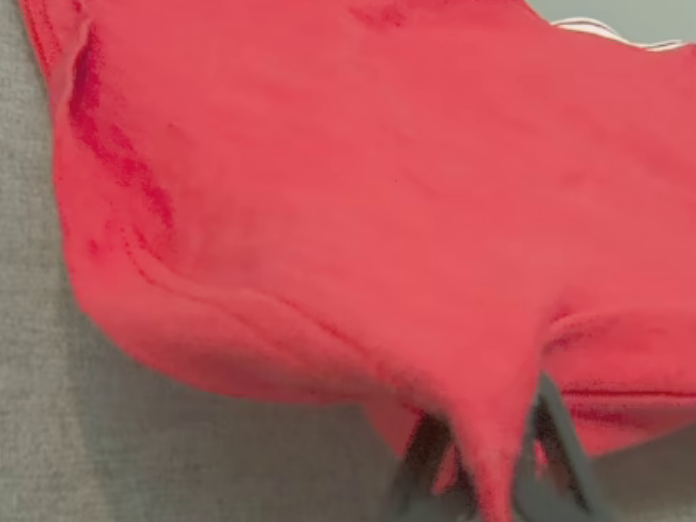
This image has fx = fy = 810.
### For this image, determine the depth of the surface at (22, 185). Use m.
The depth is 0.205 m.

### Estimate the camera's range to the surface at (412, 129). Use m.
Maybe 0.241 m.

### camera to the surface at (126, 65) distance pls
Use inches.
Estimated at 9.1 in.

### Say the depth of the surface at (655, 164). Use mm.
The depth is 291 mm.

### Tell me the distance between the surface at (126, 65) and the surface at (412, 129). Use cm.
Somewhere around 7.9 cm.

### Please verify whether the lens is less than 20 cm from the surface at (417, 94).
No

